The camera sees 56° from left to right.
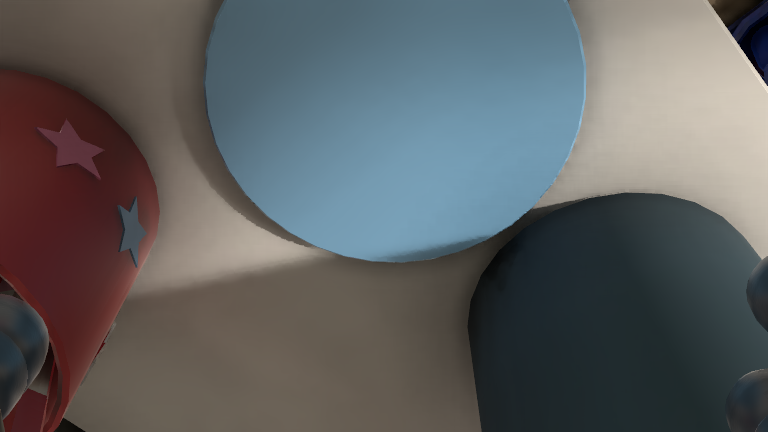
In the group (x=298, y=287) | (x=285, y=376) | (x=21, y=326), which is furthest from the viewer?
(x=285, y=376)

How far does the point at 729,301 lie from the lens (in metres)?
0.199

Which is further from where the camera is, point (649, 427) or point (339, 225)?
point (339, 225)

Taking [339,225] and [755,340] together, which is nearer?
[755,340]

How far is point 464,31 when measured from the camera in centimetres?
21.4

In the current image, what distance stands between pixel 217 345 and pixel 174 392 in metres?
0.033

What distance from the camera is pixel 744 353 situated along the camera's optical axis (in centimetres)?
18.1

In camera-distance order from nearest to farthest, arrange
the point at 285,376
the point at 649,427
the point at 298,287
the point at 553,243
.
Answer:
the point at 649,427, the point at 553,243, the point at 298,287, the point at 285,376

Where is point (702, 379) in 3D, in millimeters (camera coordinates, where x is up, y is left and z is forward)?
(-39, -77, 174)

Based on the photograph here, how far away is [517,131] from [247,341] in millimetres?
138

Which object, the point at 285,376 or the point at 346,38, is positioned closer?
the point at 346,38

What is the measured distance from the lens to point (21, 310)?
0.406 feet

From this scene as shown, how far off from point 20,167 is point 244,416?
0.517 feet

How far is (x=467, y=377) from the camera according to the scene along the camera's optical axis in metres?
0.298

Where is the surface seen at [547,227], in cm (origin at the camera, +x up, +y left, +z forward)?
(-0.4, -5.7, 25.1)

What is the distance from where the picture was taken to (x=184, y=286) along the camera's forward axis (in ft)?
0.906

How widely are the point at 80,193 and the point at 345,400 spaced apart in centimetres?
14.8

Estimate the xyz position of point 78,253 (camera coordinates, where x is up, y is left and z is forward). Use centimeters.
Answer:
(-1.0, 8.3, 19.6)

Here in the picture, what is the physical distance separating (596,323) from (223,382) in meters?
0.165

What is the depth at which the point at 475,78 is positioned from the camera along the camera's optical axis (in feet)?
0.725

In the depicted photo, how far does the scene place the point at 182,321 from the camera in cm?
28.5

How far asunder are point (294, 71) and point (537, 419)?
123mm

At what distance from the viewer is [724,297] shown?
201mm
